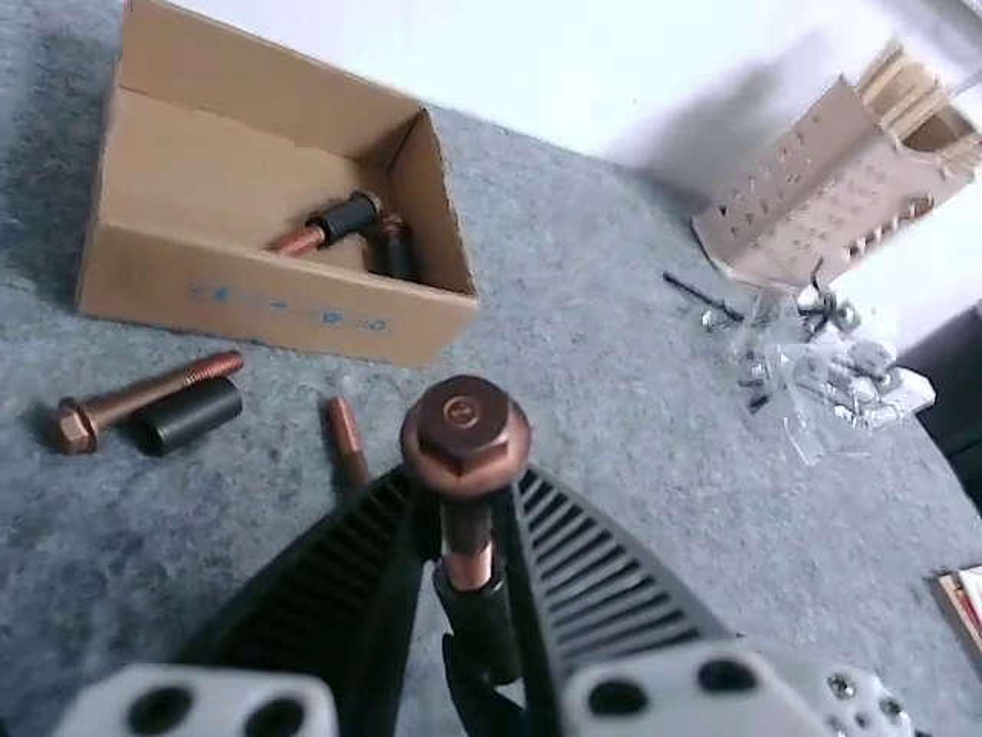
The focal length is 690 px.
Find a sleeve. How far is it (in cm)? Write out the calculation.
Pixel: (187, 416)
Endpoints: (146, 435), (239, 391)
Size in pixels = √((239 - 146)² + (435 - 391)²) = 103 px
Physical size ≈ 3.5 cm
Depth = focal length × physical size / size in pixels = 690 × 3.5 / 103 = 23.4 cm
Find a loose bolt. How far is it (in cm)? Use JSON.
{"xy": [148, 395], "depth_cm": 24.7}
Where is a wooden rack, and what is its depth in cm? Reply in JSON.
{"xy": [837, 175], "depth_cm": 50.8}
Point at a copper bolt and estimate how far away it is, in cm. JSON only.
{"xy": [465, 433], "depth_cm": 11.1}
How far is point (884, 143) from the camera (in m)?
0.48
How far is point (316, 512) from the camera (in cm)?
26.6
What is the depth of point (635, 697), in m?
0.07
